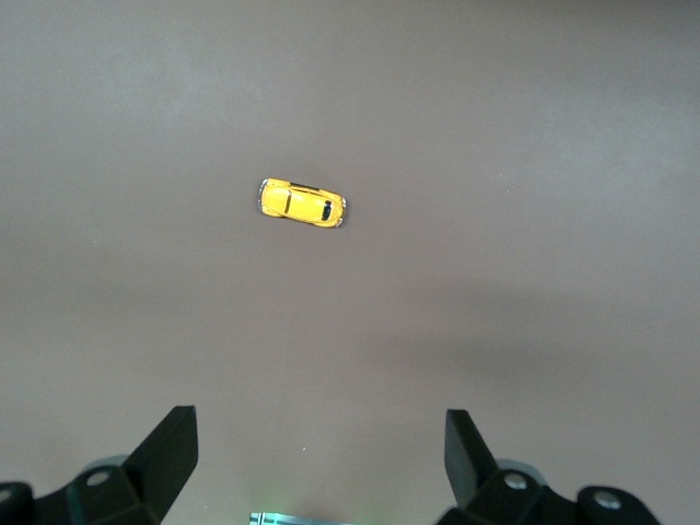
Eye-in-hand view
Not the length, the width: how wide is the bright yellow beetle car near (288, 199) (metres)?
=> roughly 0.045 metres
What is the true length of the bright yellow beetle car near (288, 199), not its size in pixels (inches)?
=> roughly 4.4 inches
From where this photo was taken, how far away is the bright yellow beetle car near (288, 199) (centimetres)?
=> roughly 53.1 centimetres
